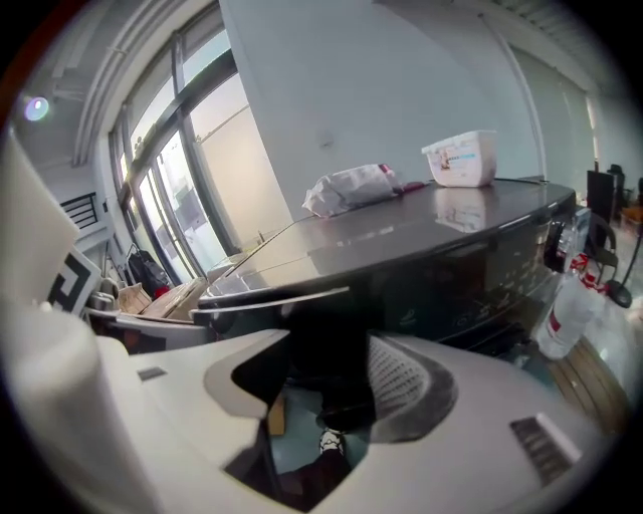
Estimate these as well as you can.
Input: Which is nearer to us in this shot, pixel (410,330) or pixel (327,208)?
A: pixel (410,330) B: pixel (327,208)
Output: A
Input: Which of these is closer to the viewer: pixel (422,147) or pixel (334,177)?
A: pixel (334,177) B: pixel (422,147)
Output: A
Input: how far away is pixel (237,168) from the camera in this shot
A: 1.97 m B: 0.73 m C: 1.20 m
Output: C
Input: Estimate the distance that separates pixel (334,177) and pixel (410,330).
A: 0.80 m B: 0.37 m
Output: B
